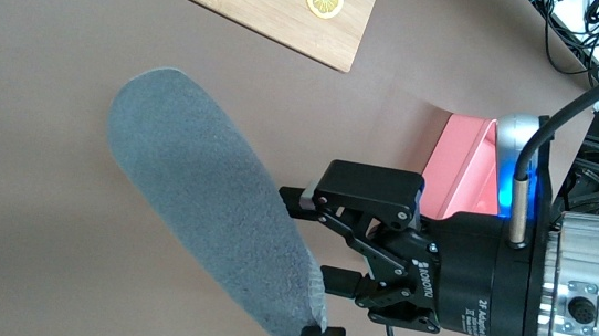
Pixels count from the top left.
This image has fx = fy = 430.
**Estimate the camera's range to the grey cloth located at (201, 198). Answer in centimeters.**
17.7 centimeters

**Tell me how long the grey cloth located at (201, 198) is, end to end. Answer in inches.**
5.1 inches

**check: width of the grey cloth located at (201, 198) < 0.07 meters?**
yes

